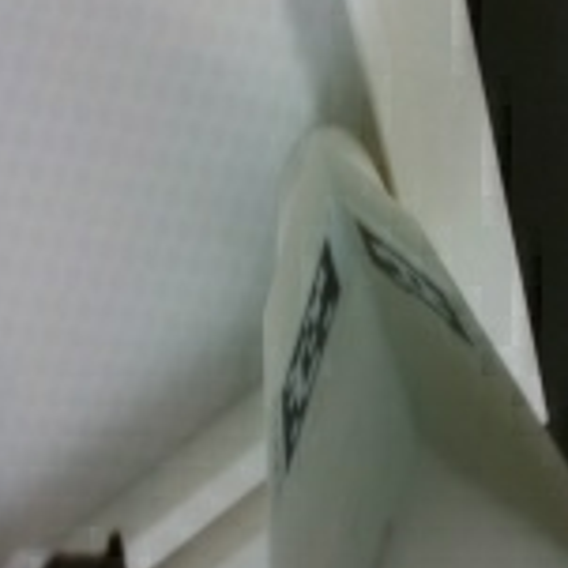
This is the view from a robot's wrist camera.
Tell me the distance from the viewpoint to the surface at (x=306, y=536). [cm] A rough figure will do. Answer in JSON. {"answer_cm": 8}
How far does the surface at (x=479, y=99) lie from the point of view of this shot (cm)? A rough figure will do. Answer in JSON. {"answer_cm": 16}
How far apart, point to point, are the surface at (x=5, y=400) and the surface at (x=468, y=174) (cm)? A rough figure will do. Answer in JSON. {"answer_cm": 15}
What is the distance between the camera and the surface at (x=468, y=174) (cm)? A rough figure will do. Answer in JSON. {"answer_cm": 16}
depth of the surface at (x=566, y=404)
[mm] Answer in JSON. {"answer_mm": 200}
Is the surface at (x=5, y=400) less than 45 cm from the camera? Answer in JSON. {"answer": true}
